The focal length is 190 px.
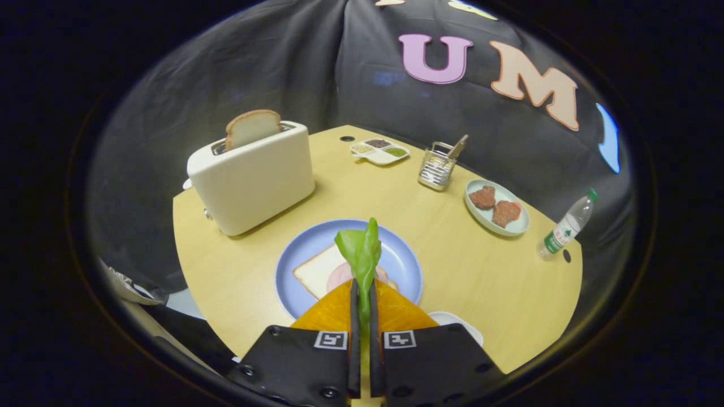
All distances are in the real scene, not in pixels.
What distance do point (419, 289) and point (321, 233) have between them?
185 mm

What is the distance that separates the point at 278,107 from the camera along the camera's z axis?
63.1 centimetres

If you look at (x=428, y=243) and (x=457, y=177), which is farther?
(x=457, y=177)

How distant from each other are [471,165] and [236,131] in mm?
735

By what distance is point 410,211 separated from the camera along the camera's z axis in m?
0.395

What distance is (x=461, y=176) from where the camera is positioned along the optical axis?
1.690 ft

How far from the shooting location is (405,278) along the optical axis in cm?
25.7

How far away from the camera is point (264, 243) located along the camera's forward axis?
297 mm

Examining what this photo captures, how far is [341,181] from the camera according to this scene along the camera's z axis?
0.452m

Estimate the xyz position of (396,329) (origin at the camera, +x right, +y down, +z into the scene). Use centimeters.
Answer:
(1.5, 6.9, 7.4)

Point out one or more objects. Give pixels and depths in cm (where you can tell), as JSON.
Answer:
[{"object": "toaster", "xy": [251, 178], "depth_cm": 24.6}, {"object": "blue plate", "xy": [401, 263], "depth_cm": 27.6}, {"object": "table", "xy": [481, 271], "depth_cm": 28.4}, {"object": "leafy greens", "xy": [360, 251]}, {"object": "bread", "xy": [314, 271], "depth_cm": 24.2}]

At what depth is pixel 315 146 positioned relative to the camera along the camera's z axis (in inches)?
23.69

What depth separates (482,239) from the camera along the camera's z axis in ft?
1.109

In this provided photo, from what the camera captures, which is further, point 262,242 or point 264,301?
point 262,242

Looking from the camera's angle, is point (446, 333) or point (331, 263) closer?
point (446, 333)

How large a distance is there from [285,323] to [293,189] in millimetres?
269

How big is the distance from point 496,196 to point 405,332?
0.524 meters

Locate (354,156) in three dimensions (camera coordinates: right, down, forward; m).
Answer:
(-0.036, -0.179, 0.511)
